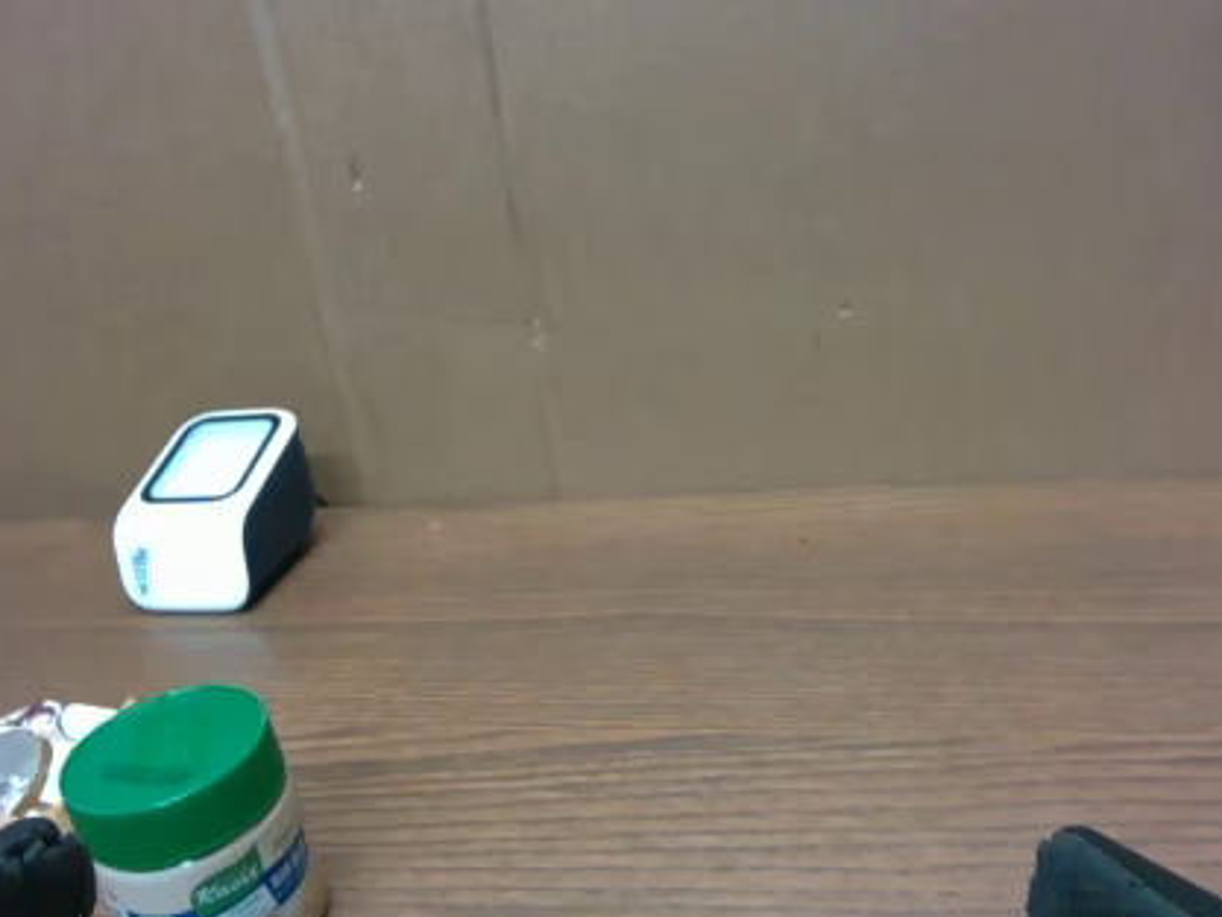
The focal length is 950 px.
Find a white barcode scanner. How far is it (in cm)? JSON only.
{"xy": [212, 531], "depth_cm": 55.6}
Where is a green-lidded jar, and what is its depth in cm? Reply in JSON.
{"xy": [171, 780], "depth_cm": 28.9}
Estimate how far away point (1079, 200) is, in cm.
52.1
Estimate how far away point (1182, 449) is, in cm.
56.6
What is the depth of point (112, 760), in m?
0.302
